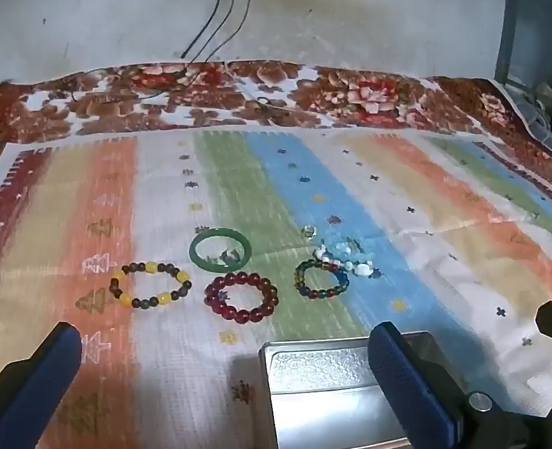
- Hey, which is nearer the camera, the spot at pixel (145, 268) or the spot at pixel (276, 382)?
= spot at pixel (276, 382)
- Depth estimate for the spot at pixel (403, 317), please. I need it in millimetres. Number only.
= 365
- what depth is the spot at pixel (393, 30) at
I need it in millimetres. Number only.
= 1137
- What's the distance to the spot at pixel (74, 297) from the camera position (millimetres)? Number only.
= 328
